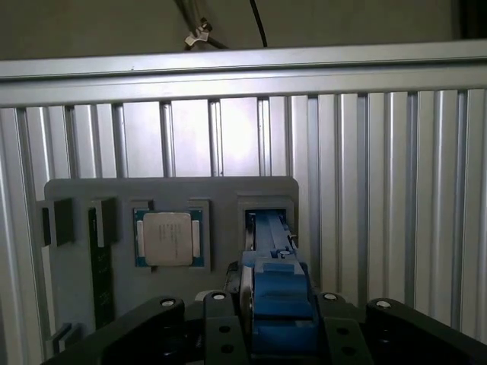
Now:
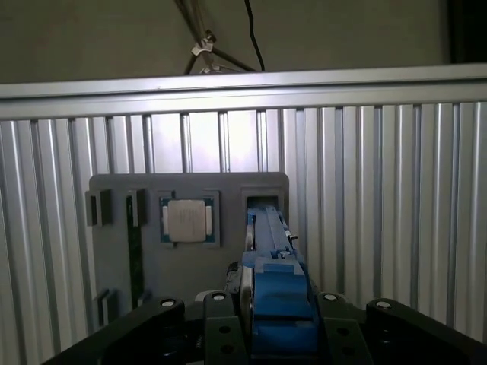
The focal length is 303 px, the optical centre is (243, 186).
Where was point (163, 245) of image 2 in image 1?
[139, 269]
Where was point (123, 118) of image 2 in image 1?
[87, 107]
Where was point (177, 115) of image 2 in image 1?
[156, 104]
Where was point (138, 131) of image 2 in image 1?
[107, 125]
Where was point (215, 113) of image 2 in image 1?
[205, 102]
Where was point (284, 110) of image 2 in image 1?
[293, 98]
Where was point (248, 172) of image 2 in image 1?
[246, 176]
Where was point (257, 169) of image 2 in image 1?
[258, 173]
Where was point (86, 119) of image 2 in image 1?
[40, 109]
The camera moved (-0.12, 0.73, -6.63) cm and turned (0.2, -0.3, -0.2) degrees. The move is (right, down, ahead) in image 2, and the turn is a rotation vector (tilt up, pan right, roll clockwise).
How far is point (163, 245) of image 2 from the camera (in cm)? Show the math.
Match in image 1: (139, 269)
Lens distortion: small
Without the rotation = (139, 269) rotated by (-0.2, 0.3, 0.2) degrees = (140, 270)
Disparity in y = 270 - 245 = 25 px
Pixels from centre = 270 - 186 = 84 px
Depth = (focal length · move down - pixels from centre · move ahead) / disparity = (303 · 0.73 - 84 · (-6.63)) / 25 = (221.19 - (-556.92)) / 25 = 778.11 / 25 = 31.1 cm
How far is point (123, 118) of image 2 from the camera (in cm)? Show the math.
Match in image 1: (87, 107)
Lens distortion: small
Without the rotation = (87, 107) rotated by (-0.2, 0.3, 0.2) degrees = (89, 108)
Disparity in x = 89 - 123 = -34 px
Pixels from centre = 89 - 243 = -154 px
Depth = (focal length · move right - pixels from centre · move ahead) / disparity = (303 · (-0.12) - (-154) · (-6.63)) / (-34) = (-36.36 - 1021.02) / (-34) = -1057.38 / (-34) = 31.1 cm
